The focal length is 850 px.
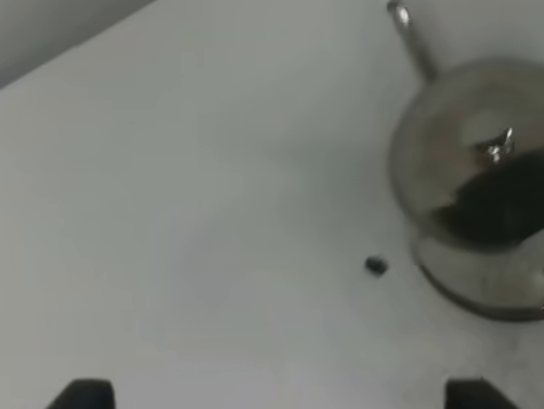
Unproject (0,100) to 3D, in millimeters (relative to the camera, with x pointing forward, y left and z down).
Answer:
(561, 178, -68)

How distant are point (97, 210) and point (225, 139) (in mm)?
89

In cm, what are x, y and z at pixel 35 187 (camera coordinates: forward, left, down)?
(52.6, 14.6, -1.0)

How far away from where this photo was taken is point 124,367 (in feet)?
1.521

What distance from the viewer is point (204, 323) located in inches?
17.82

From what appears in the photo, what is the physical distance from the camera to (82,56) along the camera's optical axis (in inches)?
21.43

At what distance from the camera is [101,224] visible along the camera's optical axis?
498 millimetres

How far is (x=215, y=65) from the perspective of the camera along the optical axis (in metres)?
0.499

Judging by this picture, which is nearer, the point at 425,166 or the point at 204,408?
the point at 425,166

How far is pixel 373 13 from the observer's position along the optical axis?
1.528ft

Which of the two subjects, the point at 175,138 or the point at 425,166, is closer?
the point at 425,166

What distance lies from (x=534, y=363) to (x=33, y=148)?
0.326m

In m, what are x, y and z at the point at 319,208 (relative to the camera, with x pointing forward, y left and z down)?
(0.445, -0.025, 0.002)

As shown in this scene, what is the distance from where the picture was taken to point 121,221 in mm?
493

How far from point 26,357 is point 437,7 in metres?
0.300

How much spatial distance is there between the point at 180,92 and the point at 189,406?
182mm

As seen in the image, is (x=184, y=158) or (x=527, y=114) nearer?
(x=527, y=114)

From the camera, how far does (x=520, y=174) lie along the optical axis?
0.993 ft

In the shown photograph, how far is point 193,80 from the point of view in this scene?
50.2 centimetres

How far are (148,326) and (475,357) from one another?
176 millimetres

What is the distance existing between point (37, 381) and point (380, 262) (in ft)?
0.680
